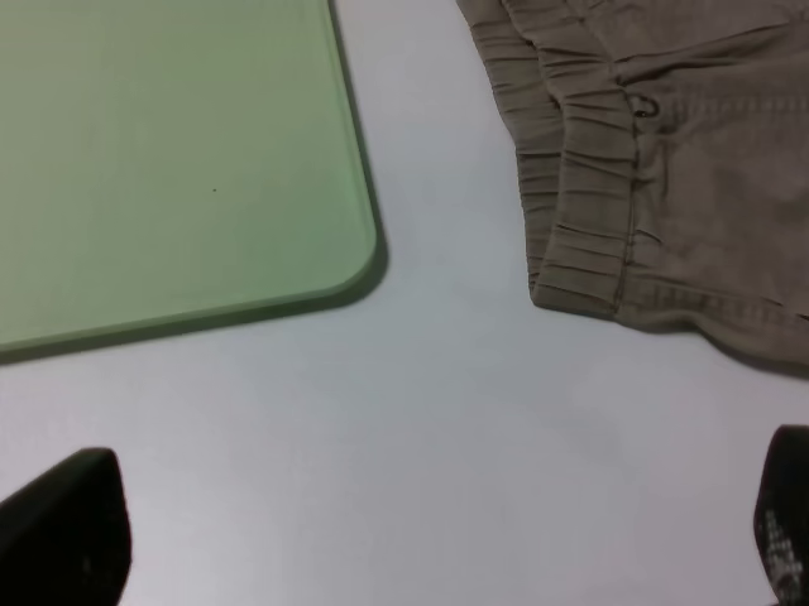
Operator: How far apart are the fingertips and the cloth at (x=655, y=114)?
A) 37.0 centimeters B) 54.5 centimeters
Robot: A)
